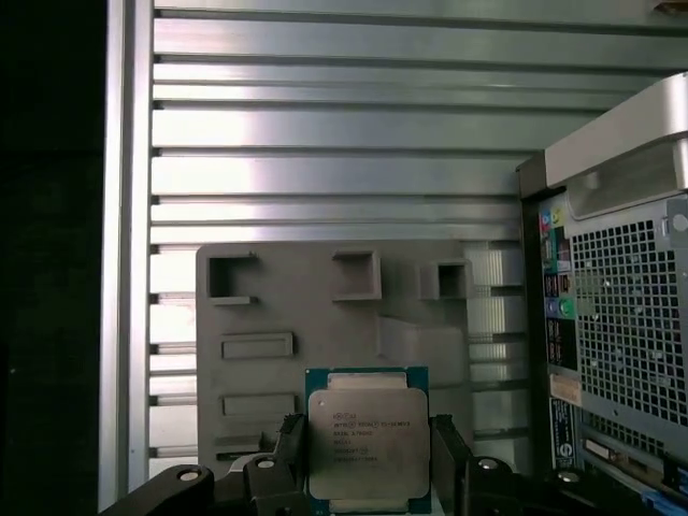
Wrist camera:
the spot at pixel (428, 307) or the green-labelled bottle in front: Can't see any green-labelled bottle
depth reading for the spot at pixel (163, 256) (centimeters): 34
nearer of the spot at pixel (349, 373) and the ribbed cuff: Ribbed cuff not visible
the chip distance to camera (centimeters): 15
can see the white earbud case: No
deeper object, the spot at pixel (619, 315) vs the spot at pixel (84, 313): spot at pixel (84, 313)
